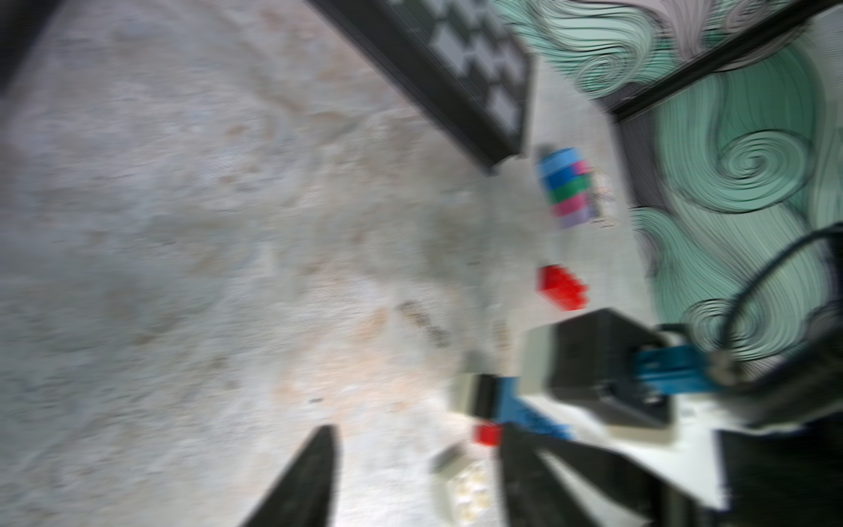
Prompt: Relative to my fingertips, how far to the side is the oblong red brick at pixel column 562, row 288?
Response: It comes to 17.9 centimeters right.

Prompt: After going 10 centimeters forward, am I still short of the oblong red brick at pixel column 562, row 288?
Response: yep

